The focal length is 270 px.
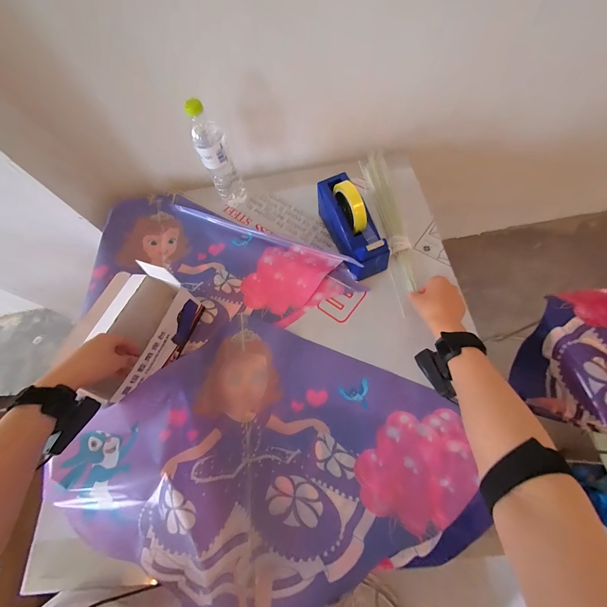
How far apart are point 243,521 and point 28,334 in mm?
1342

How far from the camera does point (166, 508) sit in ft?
1.309

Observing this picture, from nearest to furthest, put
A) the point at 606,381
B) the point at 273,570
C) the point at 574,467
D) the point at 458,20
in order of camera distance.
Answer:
the point at 273,570 → the point at 606,381 → the point at 574,467 → the point at 458,20

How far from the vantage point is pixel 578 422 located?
1.561 ft

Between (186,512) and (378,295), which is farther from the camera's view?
(378,295)

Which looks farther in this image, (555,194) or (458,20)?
(555,194)

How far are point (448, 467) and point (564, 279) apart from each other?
0.947 metres

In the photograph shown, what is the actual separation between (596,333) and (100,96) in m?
1.143

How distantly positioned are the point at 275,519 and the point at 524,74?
1372mm

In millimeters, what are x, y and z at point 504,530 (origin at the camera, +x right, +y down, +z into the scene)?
(167, 188, 221)

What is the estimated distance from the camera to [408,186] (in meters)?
0.599

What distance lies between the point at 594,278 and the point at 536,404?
704mm

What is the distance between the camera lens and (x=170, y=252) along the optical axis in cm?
62.7

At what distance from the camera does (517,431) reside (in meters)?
0.248

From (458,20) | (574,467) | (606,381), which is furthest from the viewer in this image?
(458,20)

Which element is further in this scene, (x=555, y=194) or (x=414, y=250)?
(x=555, y=194)

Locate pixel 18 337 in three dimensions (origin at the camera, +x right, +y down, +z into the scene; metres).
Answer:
(-1.245, 0.150, 1.165)

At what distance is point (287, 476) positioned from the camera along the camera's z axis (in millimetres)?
425

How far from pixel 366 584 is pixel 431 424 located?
23.59 inches

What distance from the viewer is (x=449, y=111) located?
96.8 centimetres

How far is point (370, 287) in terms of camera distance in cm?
53.5

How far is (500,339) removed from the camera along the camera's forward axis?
2.706 ft

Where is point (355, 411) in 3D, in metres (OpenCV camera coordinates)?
(0.088, 0.181, 0.447)
